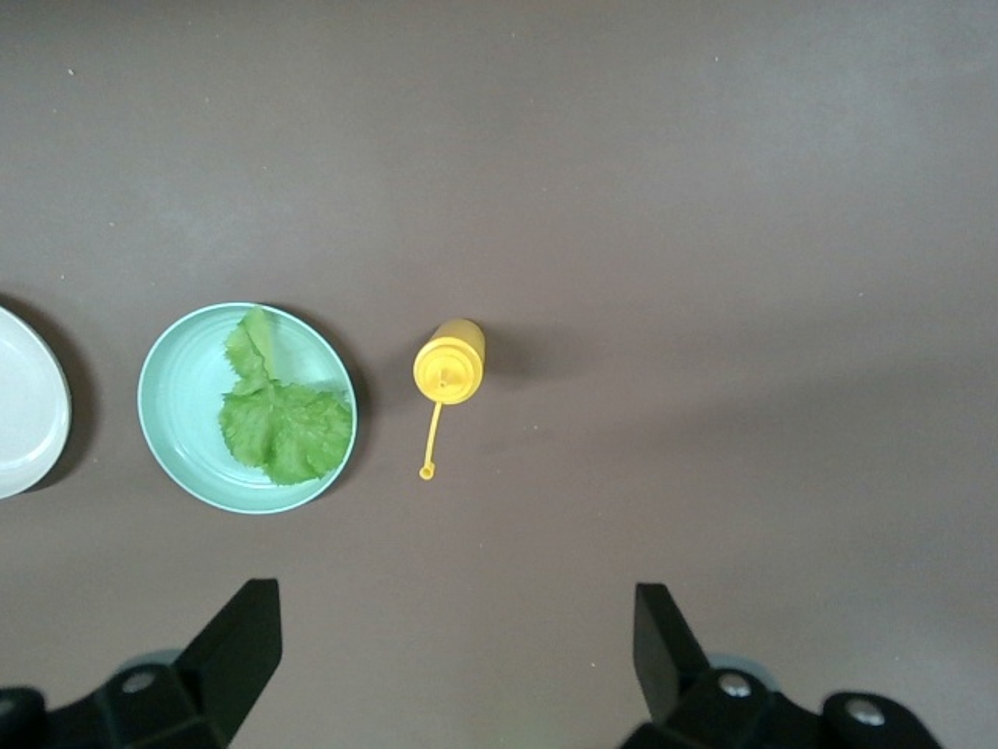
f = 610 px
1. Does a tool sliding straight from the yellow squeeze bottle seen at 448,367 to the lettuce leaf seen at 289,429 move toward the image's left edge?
yes
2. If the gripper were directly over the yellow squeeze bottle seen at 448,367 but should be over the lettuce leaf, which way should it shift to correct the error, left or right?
left
